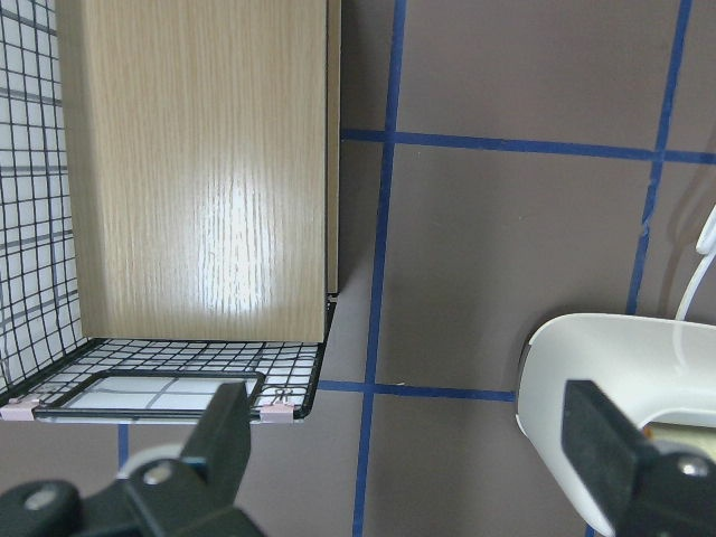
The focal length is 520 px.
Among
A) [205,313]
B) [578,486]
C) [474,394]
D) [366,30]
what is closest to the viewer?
[578,486]

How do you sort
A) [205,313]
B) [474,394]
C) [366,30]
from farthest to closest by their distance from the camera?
1. [474,394]
2. [366,30]
3. [205,313]

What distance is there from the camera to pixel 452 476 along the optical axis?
505 millimetres

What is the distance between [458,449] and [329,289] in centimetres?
20.5

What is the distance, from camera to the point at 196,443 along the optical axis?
4.56 inches

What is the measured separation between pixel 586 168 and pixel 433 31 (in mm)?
184

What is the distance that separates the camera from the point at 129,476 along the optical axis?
0.104 m

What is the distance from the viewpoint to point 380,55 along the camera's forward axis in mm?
454

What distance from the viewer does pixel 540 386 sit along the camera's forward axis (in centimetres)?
44.6

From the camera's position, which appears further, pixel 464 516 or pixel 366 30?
pixel 464 516

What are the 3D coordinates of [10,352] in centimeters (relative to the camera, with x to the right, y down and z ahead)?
(-26.6, 6.4, 38.8)

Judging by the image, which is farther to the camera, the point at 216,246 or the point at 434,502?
the point at 434,502

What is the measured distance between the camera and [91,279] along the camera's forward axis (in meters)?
0.403

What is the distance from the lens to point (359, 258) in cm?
47.6

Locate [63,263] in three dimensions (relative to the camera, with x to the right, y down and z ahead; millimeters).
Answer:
(-253, -3, 437)

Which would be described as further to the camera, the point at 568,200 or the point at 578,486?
the point at 568,200

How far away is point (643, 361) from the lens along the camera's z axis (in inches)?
15.27

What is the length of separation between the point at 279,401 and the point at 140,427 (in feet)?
0.790

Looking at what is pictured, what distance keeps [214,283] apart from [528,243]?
0.281m

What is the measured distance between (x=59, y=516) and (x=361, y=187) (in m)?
0.395

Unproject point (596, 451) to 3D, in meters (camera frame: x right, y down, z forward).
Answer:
(0.058, 0.045, 0.127)

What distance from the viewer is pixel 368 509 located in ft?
1.670

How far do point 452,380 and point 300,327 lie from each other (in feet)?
0.553
